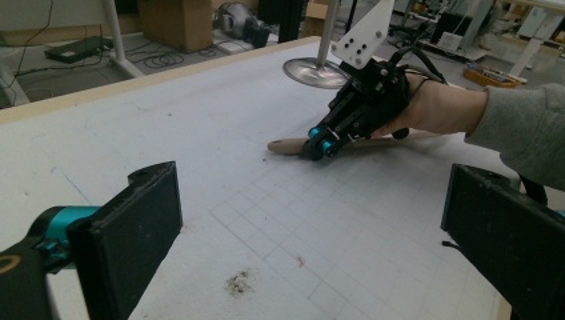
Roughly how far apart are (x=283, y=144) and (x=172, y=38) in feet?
7.01

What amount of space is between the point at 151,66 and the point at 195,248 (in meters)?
1.95

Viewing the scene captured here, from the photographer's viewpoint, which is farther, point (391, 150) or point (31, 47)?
point (31, 47)

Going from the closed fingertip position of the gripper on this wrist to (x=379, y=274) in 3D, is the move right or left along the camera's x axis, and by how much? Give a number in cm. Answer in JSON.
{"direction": "right", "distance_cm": 7.2}

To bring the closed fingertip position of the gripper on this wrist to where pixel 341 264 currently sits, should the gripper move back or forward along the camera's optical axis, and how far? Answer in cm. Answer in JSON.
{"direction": "forward", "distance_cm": 13.4}

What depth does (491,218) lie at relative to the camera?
0.248 feet

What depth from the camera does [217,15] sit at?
7.919ft

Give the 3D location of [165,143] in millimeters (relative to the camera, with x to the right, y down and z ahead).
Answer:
(-138, -19, 344)

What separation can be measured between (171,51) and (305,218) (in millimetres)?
2209

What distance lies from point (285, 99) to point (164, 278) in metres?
0.34

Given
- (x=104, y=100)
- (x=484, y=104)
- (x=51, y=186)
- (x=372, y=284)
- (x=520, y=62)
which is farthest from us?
(x=520, y=62)

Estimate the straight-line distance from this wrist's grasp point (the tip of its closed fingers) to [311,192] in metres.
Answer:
0.20

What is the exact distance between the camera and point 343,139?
1.080 feet

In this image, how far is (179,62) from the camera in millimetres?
2002

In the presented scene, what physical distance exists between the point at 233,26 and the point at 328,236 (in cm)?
242.1

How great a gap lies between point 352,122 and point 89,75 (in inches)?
76.78

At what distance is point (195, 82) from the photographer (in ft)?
1.58

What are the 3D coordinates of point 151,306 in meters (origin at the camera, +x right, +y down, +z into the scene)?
(-0.091, 0.102, 0.199)

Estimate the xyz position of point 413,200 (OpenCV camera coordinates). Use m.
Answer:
(0.149, 0.047, 0.325)

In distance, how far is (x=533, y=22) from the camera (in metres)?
3.33

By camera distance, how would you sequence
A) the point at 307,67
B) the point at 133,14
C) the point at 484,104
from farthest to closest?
the point at 133,14, the point at 307,67, the point at 484,104

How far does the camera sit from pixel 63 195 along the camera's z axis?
0.26 metres

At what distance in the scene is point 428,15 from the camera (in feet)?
11.79

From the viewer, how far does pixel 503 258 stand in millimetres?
72

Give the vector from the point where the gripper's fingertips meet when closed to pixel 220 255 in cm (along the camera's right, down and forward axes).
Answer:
(-6.1, 7.3, 12.6)

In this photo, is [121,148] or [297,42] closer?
[121,148]

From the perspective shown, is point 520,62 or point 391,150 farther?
point 520,62
